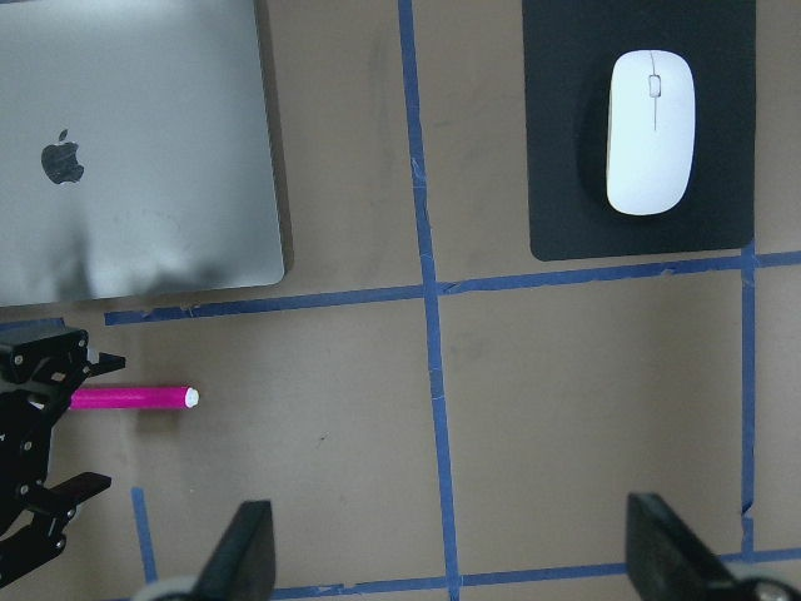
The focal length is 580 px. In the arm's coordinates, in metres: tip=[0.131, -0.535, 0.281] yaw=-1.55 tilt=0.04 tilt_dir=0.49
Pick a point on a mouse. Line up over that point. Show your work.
Mouse: at (652, 90)
Going straight down, the gripper lands at: (426, 347)
Gap right in the image: about 0.156 m
Gap up in the image: about 0.178 m
Image right, in the arm's axes = (cos(yaw), sin(yaw)) = (cos(-1.55), sin(-1.55)) = (0.021, -1.000)
Image up, in the arm's axes = (-sin(yaw), cos(yaw)) = (1.000, 0.021)
Move = gap right * image right + gap up * image up = 0.156 * (0.021, -1.000) + 0.178 * (1.000, 0.021) = (0.181, -0.152) m
Goal = tip + move = (0.131, -0.535) + (0.181, -0.152) = (0.312, -0.687) m
Length of the move = sqrt(0.181^2 + (-0.152)^2) = 0.236 m
Lined up before the move (within 0.02 m)? 0.236 >= 0.02, so no
